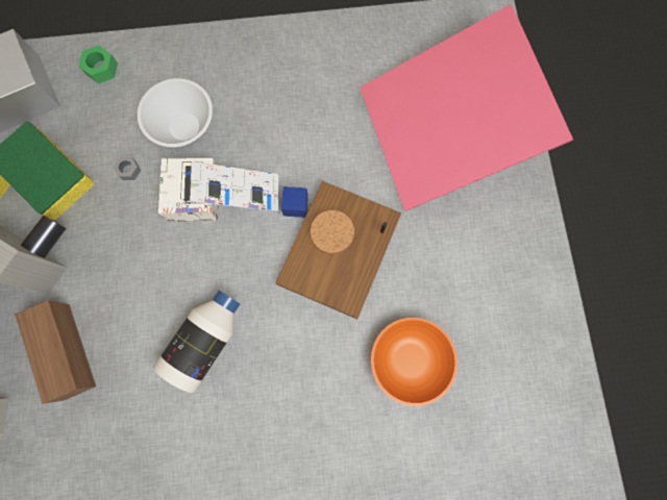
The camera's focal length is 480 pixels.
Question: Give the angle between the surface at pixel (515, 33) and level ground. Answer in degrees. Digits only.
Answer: 26

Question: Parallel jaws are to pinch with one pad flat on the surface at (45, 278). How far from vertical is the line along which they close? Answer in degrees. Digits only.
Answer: 90

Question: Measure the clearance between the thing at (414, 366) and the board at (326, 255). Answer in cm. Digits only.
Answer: 3

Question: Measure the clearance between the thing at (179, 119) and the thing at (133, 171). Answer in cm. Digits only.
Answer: 4

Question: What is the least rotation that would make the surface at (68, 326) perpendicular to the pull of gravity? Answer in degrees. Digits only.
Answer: 90

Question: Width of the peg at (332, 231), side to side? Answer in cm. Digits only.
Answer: 5

